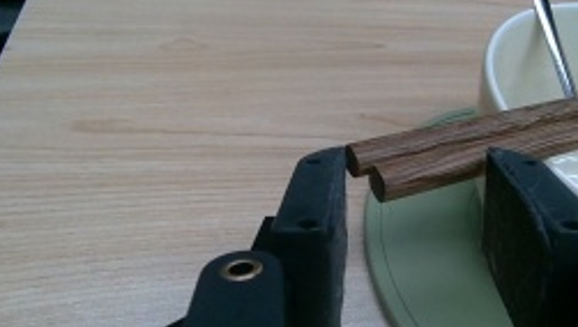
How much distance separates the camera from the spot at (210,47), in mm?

252

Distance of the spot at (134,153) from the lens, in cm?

20.2

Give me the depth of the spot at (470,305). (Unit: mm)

155

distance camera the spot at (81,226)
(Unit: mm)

177

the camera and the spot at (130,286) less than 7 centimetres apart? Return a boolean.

False

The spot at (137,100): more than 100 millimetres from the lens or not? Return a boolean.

True

